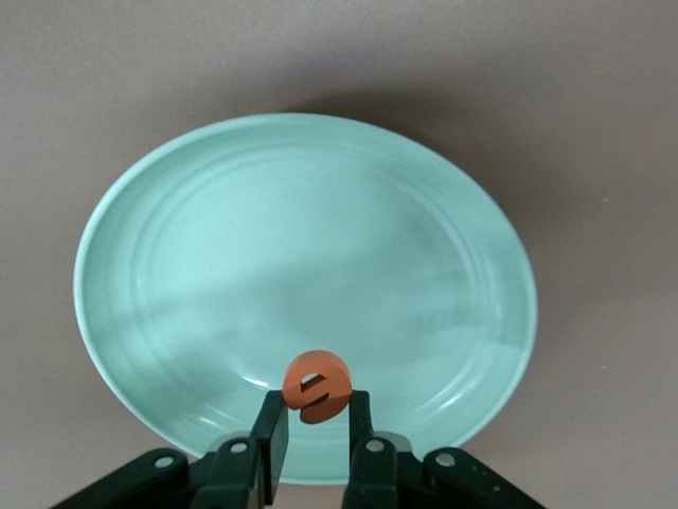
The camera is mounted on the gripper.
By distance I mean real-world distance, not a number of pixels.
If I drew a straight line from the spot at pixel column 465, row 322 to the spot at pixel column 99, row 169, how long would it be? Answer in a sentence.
It comes to 17.1 centimetres.
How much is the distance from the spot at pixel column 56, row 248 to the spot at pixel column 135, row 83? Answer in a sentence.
It comes to 8.8 centimetres.
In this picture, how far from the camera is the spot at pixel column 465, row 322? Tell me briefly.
Looks like 18.7 centimetres.
